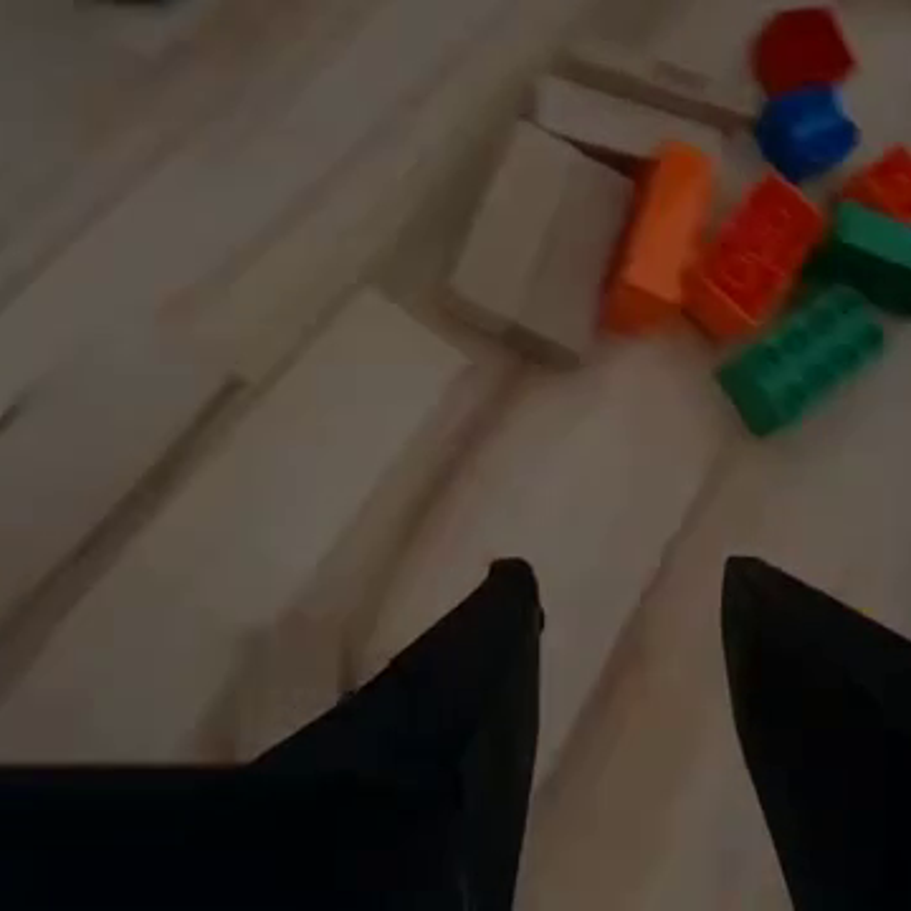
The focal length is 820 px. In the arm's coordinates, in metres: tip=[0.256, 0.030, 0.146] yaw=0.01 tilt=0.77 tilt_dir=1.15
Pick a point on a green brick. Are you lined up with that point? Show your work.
Green brick: pixel (803, 358)
Going straight down, the gripper lands at: (407, 688)
Gap right in the picture ~ 0.134 m
Gap up in the picture ~ 0.121 m
Picture right, in the arm's axes = (cos(yaw), sin(yaw)) = (cos(0.01), sin(0.01)) = (1.000, 0.010)
Picture up, in the arm's axes = (-sin(yaw), cos(yaw)) = (-0.010, 1.000)
Move = gap right * picture right + gap up * picture up = 0.134 * (1.000, 0.010) + 0.121 * (-0.010, 1.000) = (0.133, 0.122) m
Target = tip + move = (0.256, 0.030) + (0.133, 0.122) = (0.389, 0.152) m
Distance to move = sqrt(0.133**2 + 0.122**2) = 0.180 m
Lined up (within 0.02 m)? 0.180 >= 0.02, so no
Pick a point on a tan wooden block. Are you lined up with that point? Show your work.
Tan wooden block: pixel (555, 203)
Going straight down, the gripper lands at: (407, 688)
Gap right in the picture ~ 0.037 m
Gap up in the picture ~ 0.165 m
Picture right, in the arm's axes = (cos(yaw), sin(yaw)) = (cos(0.01), sin(0.01)) = (1.000, 0.010)
Picture up, in the arm's axes = (-sin(yaw), cos(yaw)) = (-0.010, 1.000)
Move = gap right * picture right + gap up * picture up = 0.037 * (1.000, 0.010) + 0.165 * (-0.010, 1.000) = (0.035, 0.165) m
Target = tip + move = (0.256, 0.030) + (0.035, 0.165) = (0.291, 0.195) m
Distance to move = sqrt(0.035**2 + 0.165**2) = 0.169 m
Lined up (within 0.02 m)? 0.169 >= 0.02, so no
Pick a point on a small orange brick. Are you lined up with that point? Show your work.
Small orange brick: pixel (674, 188)
Going straight down, the gripper lands at: (407, 688)
Gap right in the picture ~ 0.075 m
Gap up in the picture ~ 0.169 m
Picture right, in the arm's axes = (cos(yaw), sin(yaw)) = (cos(0.01), sin(0.01)) = (1.000, 0.010)
Picture up, in the arm's axes = (-sin(yaw), cos(yaw)) = (-0.010, 1.000)
Move = gap right * picture right + gap up * picture up = 0.075 * (1.000, 0.010) + 0.169 * (-0.010, 1.000) = (0.073, 0.170) m
Target = tip + move = (0.256, 0.030) + (0.073, 0.170) = (0.329, 0.200) m
Distance to move = sqrt(0.073**2 + 0.170**2) = 0.185 m
Lined up (within 0.02 m)? 0.185 >= 0.02, so no
